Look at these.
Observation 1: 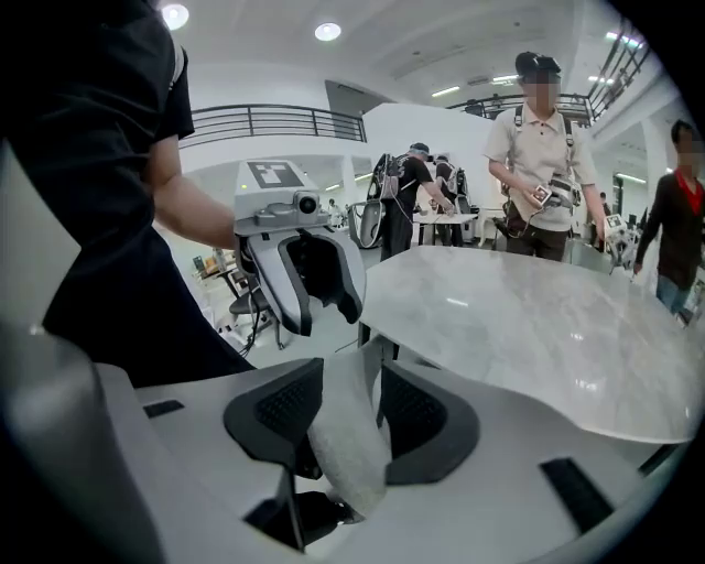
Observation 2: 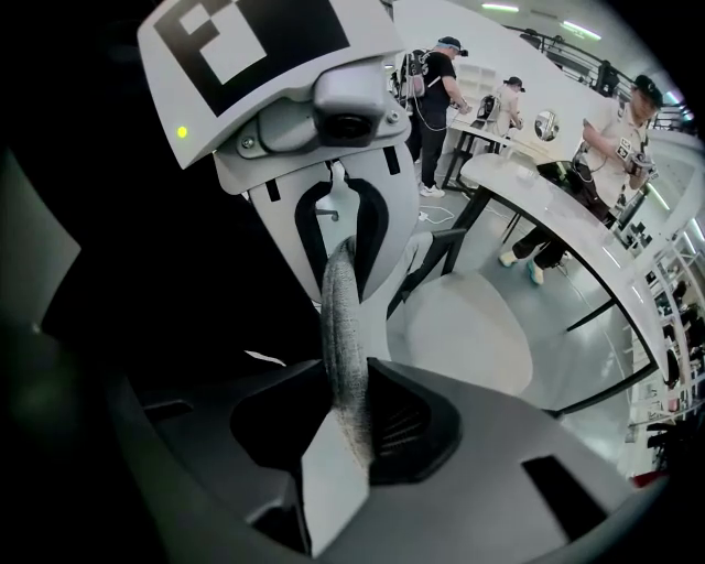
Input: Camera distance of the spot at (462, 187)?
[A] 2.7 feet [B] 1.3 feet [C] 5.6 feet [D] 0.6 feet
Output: [C]
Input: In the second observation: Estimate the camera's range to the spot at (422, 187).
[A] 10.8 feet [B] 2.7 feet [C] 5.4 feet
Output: [C]
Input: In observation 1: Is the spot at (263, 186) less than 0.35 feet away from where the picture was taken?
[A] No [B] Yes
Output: [A]
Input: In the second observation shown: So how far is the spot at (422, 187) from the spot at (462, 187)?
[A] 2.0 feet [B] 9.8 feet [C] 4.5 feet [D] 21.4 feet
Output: [A]
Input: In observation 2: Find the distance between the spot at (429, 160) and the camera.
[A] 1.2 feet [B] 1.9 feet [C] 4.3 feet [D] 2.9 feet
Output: [C]
